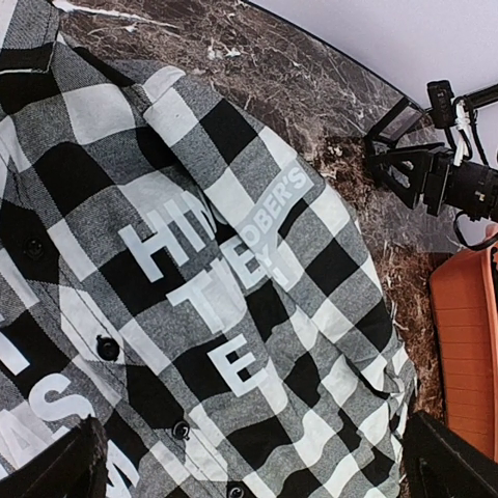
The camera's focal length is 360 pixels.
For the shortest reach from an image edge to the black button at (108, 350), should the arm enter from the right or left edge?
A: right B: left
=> B: left
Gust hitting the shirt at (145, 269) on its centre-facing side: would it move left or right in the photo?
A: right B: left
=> B: left
